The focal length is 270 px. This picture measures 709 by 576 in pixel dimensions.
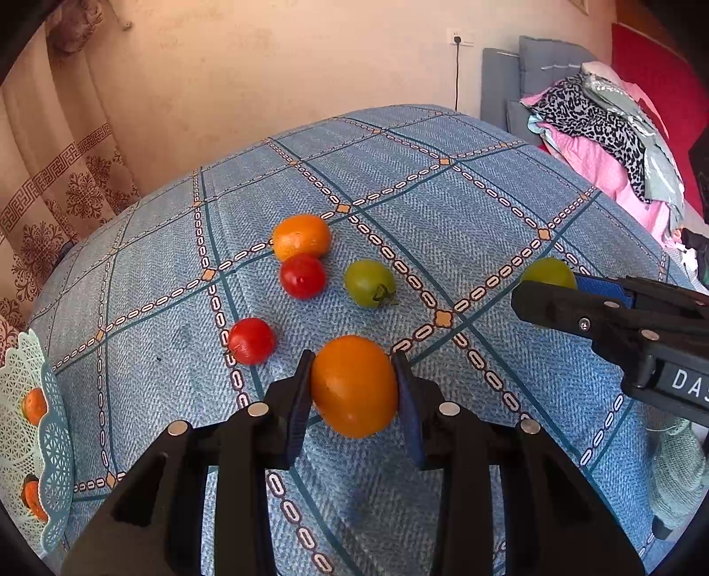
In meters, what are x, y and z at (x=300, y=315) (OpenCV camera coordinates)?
(-0.032, 0.016, 0.169)

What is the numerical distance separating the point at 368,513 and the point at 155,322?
0.194 m

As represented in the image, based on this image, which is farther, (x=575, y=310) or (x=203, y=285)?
(x=203, y=285)

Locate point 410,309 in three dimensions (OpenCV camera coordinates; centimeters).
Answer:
(3.6, 1.1, 16.3)

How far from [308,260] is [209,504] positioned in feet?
0.506

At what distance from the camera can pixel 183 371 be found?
14.8cm

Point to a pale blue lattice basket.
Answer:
(53,443)

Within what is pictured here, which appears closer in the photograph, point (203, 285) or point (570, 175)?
point (203, 285)

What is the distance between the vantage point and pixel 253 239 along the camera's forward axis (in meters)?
0.215

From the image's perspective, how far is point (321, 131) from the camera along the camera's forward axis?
0.367m

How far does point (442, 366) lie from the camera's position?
139mm

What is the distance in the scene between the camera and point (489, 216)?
20.7cm

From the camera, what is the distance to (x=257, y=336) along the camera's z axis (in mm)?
140

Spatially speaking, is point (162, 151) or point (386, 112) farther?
point (162, 151)

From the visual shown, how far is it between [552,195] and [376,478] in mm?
296

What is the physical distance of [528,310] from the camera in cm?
10.2

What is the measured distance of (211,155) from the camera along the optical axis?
0.830 metres

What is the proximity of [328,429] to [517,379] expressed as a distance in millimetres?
106

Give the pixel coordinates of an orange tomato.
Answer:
(354, 385)
